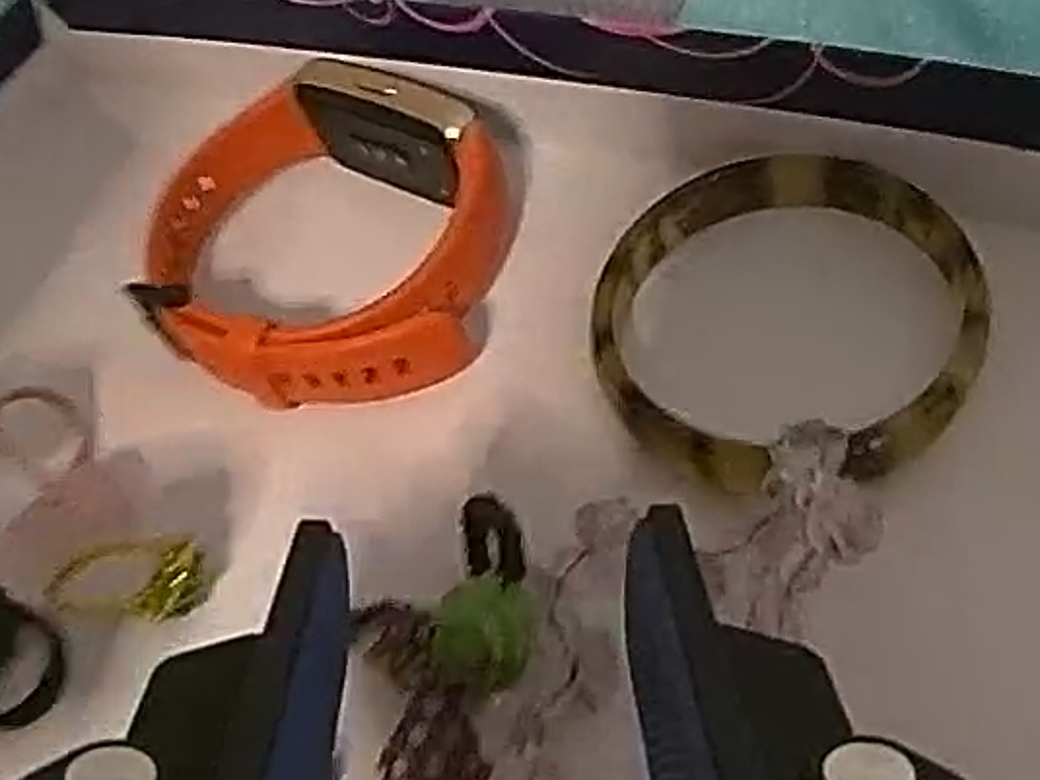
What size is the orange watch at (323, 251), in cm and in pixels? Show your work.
Actual size: about 6.2 cm
Edge pixels: (272, 405), (384, 75)
Apparent size = sqrt((384 - 272)^2 + (405 - 75)^2) = 348 px
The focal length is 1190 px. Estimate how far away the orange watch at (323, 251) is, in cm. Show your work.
Distance = focal length * actual size / apparent size = 1190 * 6.2 / 348 = 21.2 cm
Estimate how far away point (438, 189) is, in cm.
21.6
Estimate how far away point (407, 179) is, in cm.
22.0
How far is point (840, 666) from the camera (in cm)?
14.5
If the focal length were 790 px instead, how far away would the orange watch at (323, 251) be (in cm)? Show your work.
Distance = focal length * actual size / apparent size = 790 * 6.2 / 348 = 14.1 cm
